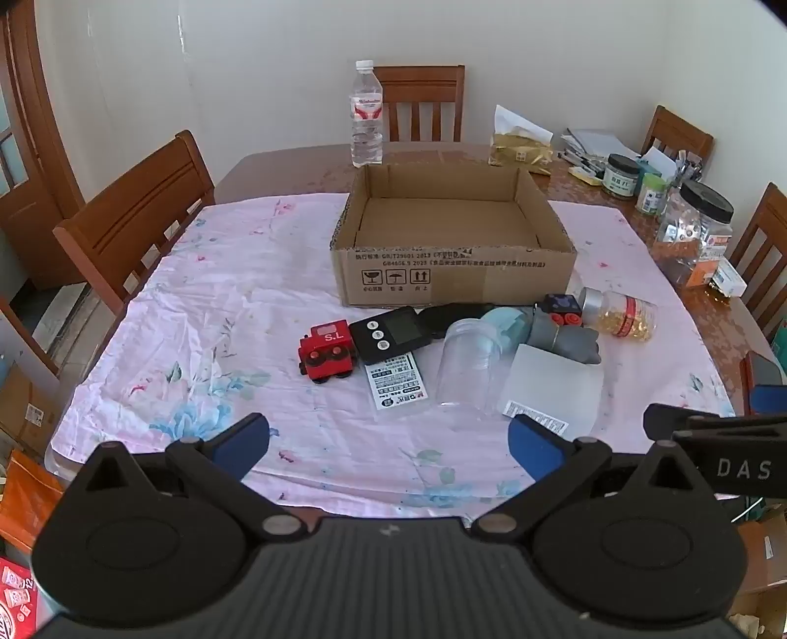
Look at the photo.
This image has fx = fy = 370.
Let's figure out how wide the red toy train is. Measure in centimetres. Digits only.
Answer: 5.0
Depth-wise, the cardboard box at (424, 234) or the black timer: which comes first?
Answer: black timer
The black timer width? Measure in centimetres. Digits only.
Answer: 6.6
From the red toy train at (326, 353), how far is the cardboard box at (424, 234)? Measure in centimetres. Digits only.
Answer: 23.4
